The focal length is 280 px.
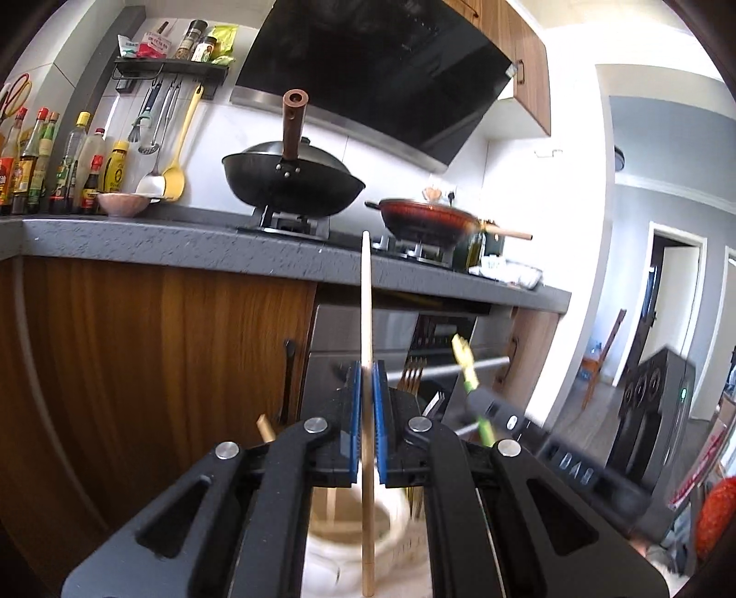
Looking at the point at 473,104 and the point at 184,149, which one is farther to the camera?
the point at 473,104

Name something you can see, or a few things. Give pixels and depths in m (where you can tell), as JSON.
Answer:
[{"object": "wok", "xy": [292, 181], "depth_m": 0.507}, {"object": "holder", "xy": [349, 529]}, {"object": "counter", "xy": [184, 244], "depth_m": 0.267}, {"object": "chopstick", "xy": [367, 414]}]

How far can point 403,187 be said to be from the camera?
3.574 ft

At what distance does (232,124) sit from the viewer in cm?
70.0

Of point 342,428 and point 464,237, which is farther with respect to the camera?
point 464,237

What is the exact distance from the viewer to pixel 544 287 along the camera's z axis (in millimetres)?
1007

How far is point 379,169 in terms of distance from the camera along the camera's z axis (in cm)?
101.4

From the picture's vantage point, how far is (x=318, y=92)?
2.349 feet

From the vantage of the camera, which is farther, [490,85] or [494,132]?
[494,132]

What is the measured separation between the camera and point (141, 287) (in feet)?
0.888

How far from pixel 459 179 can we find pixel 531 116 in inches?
19.26

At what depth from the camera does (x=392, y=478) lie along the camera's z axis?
6.6 cm

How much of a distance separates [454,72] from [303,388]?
110.4 centimetres

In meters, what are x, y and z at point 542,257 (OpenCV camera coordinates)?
(0.768, -0.192, 1.040)

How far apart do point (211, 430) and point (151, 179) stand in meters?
0.718

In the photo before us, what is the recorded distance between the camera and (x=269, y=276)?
0.359m

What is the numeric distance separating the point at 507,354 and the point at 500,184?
2.994 ft

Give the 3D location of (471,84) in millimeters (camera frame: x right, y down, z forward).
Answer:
(407, -828, 788)
